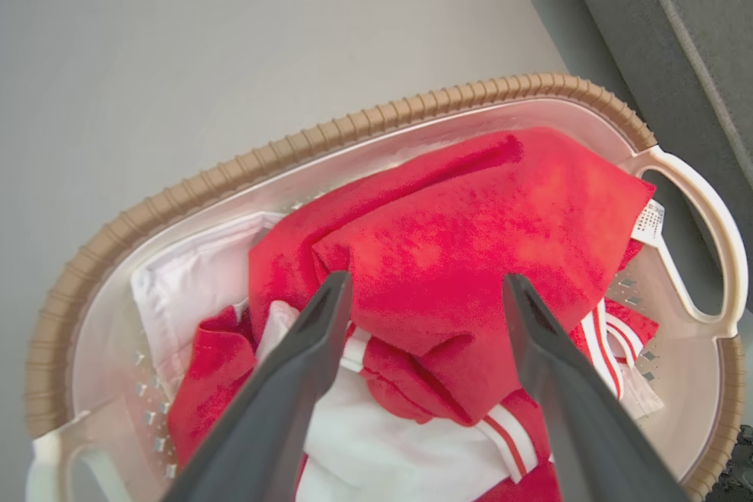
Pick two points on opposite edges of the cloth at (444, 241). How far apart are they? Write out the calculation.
Real size ≈ 12.3 cm
Endpoints: (367, 381), (506, 132)
Apparent size = √((506 - 367)² + (381 - 132)²) = 285 px
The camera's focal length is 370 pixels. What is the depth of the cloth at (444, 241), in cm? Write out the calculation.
Depth = focal length · real size / apparent size = 370 · 12.3 / 285 = 16.0 cm
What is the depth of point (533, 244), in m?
0.163
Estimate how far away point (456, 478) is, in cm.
16.6
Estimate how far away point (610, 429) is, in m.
0.062
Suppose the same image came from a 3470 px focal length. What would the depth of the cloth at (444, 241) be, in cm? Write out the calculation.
Depth = focal length · real size / apparent size = 3470 · 12.3 / 285 = 149.8 cm
